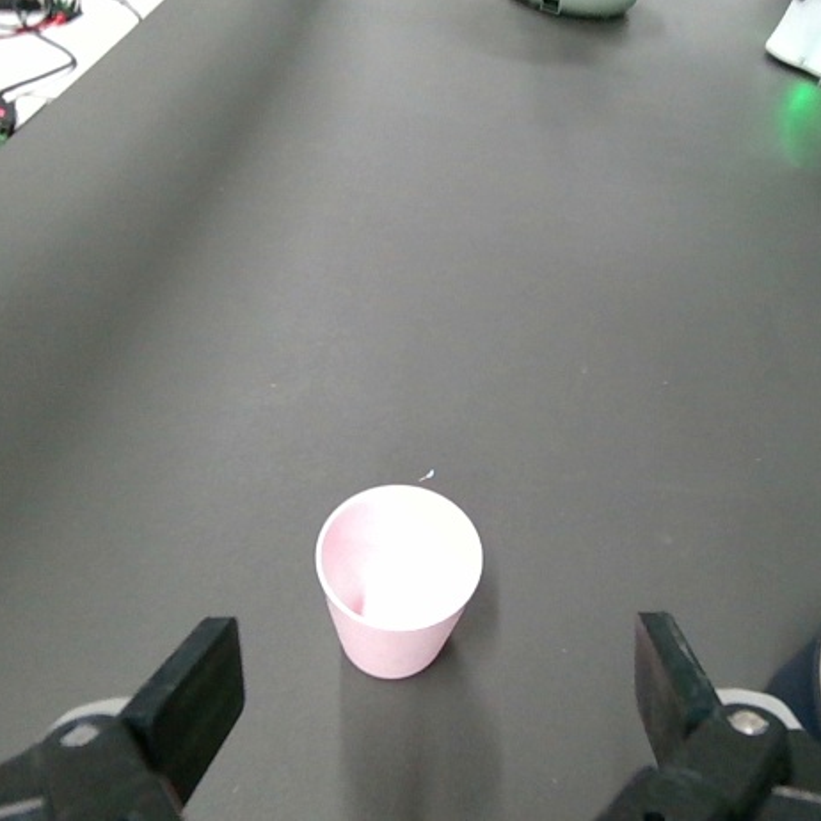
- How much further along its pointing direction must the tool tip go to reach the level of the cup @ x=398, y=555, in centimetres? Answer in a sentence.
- The forward offset of the cup @ x=398, y=555 from the gripper's fingertips along the tool axis is 19.2 cm.
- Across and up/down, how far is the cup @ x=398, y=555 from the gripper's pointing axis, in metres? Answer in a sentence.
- To center the cup @ x=398, y=555 on the tool axis, the gripper moves 0.035 m to the left and 0.035 m down.
